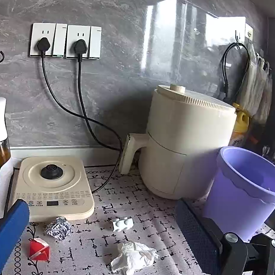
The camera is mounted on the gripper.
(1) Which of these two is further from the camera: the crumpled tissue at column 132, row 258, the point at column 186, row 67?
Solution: The point at column 186, row 67.
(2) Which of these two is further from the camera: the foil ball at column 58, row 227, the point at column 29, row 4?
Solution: The point at column 29, row 4.
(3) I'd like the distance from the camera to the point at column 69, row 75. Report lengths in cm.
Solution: 43.0 cm.
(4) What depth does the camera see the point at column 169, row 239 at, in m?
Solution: 0.330 m.
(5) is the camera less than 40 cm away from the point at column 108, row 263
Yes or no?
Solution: Yes.
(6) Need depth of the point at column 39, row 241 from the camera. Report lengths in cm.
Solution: 23.8 cm.
